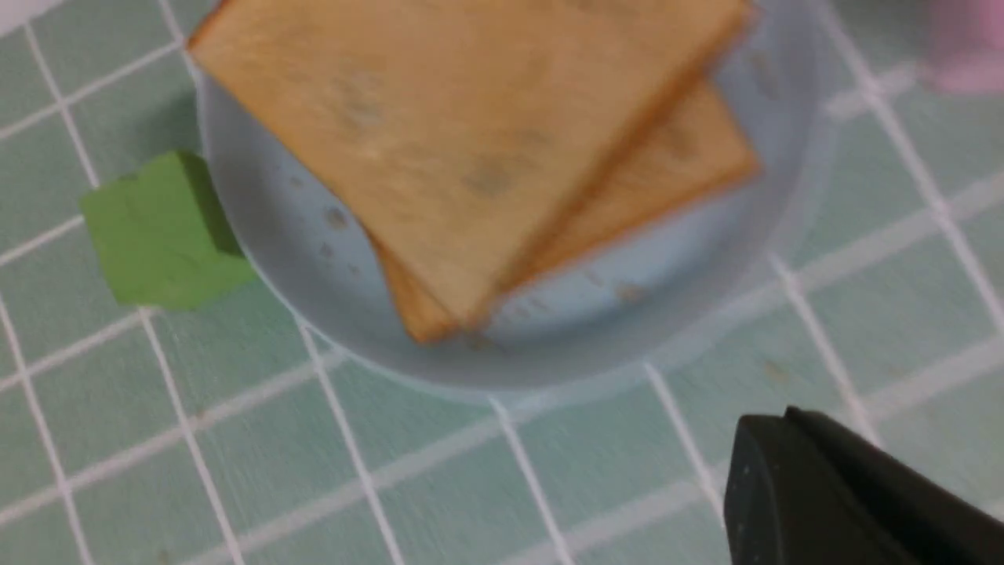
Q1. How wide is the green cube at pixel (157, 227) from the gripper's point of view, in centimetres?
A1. 4.0

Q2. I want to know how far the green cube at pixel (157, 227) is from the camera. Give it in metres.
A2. 0.212

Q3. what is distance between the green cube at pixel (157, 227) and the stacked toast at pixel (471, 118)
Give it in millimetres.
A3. 100

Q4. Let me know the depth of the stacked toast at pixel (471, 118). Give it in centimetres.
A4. 19.8

